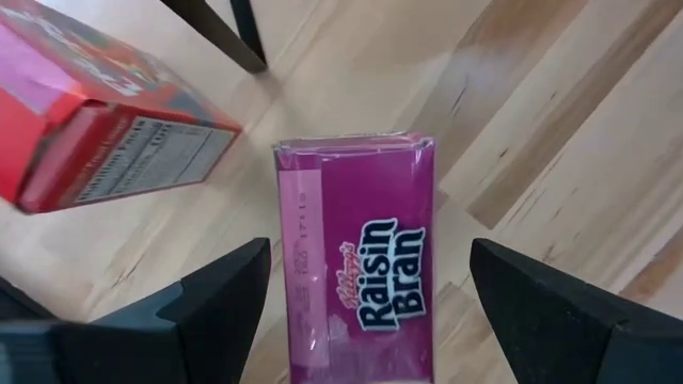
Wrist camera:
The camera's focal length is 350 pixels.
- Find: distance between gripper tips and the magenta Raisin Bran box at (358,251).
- 0.024 m
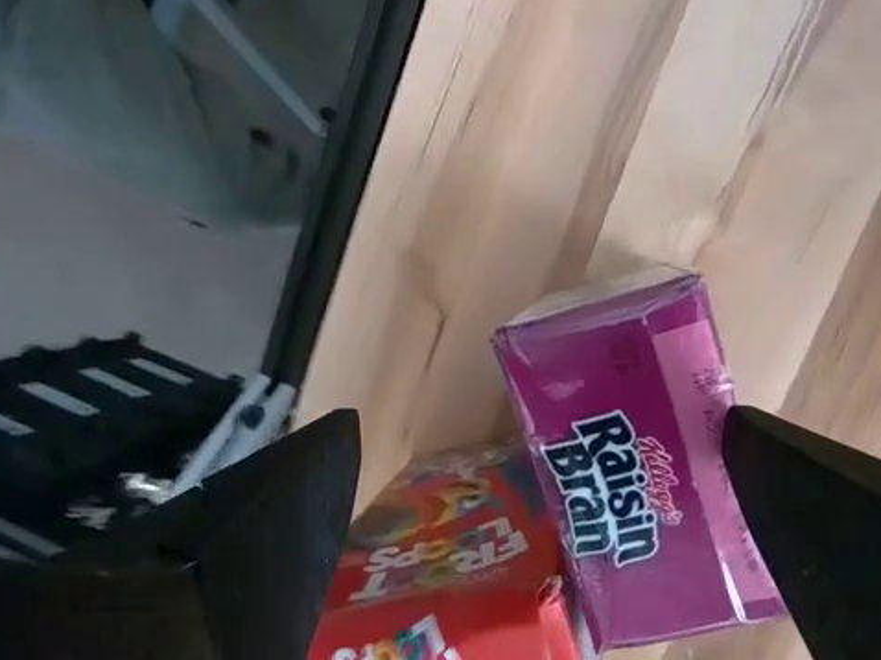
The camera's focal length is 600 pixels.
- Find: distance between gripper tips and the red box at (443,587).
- 0.050 m
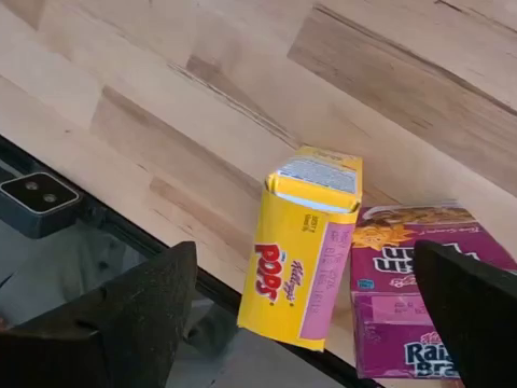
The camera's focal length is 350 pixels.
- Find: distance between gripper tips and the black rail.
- 0.270 m
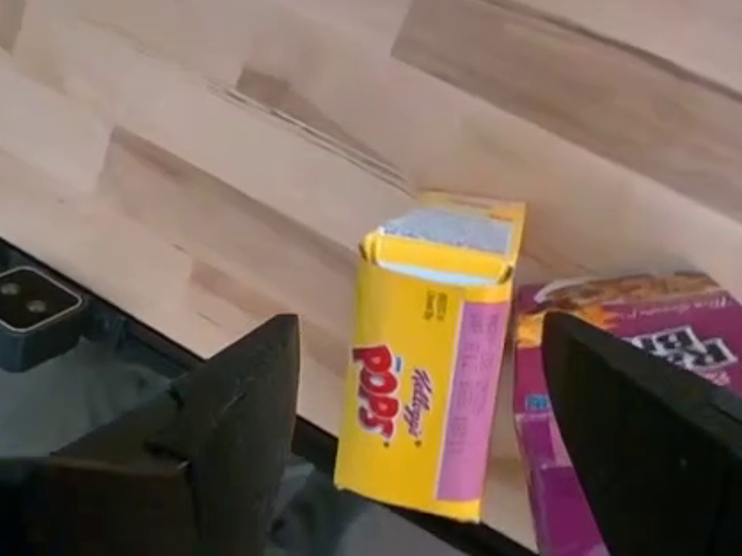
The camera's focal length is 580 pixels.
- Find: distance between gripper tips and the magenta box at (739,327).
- 0.113 m
